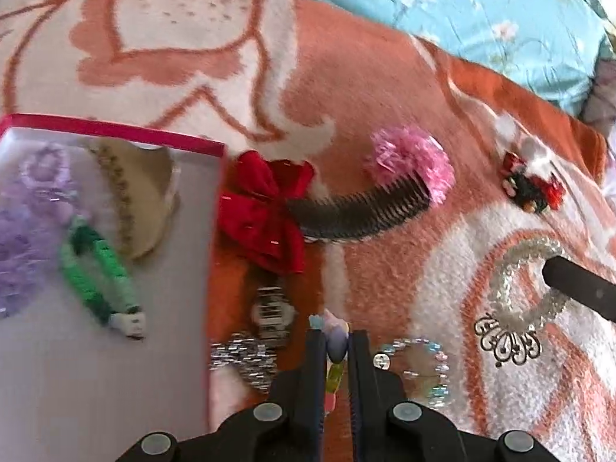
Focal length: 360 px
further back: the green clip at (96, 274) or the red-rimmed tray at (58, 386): green clip
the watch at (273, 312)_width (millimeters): 31
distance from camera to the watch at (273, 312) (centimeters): 24.8
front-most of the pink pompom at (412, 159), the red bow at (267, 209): red bow
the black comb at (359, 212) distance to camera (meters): 0.314
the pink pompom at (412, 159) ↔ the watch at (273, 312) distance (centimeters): 20.2
